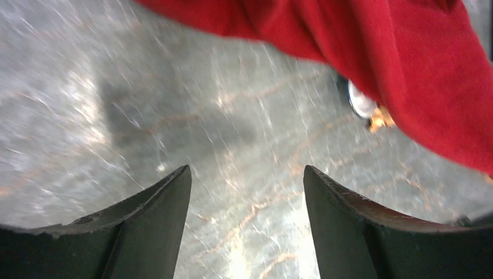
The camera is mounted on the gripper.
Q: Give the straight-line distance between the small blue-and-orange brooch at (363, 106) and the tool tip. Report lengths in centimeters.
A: 10.6 cm
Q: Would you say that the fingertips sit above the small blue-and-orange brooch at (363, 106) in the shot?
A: no
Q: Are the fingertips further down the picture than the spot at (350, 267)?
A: no
